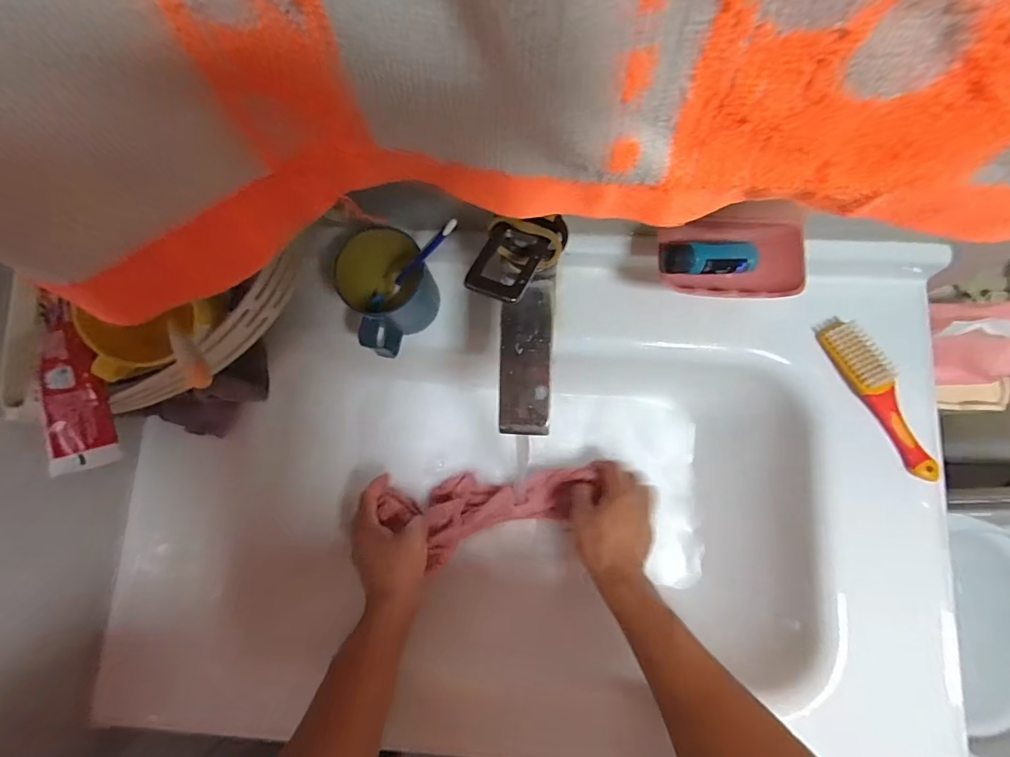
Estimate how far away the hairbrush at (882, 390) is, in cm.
45.5
